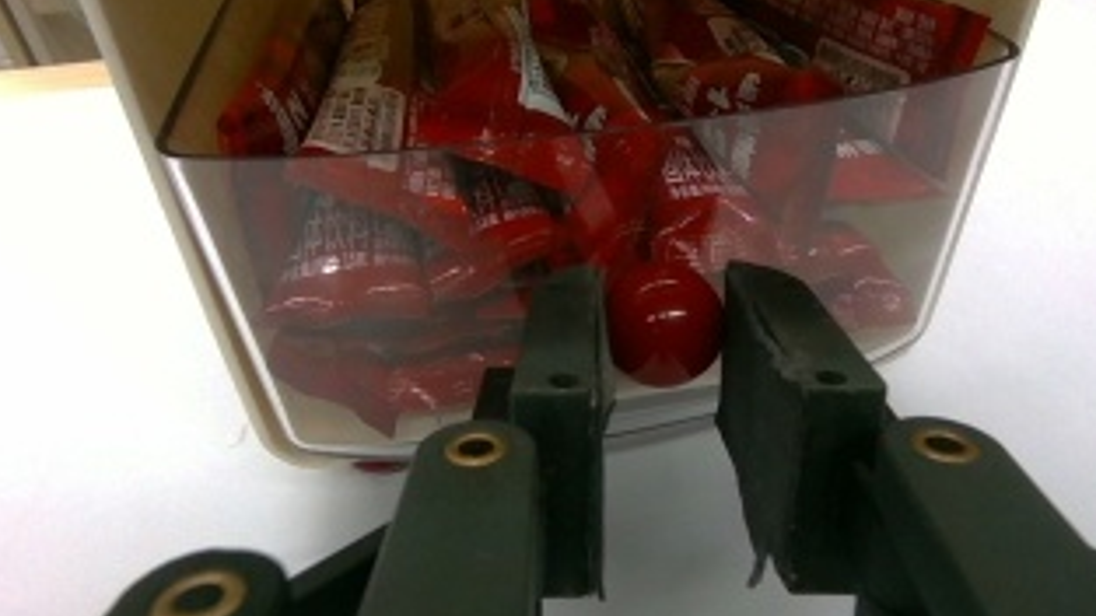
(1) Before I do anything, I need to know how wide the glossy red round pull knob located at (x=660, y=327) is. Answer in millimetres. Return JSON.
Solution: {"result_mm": 13}
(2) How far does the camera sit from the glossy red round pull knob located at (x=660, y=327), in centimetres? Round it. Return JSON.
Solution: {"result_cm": 9}
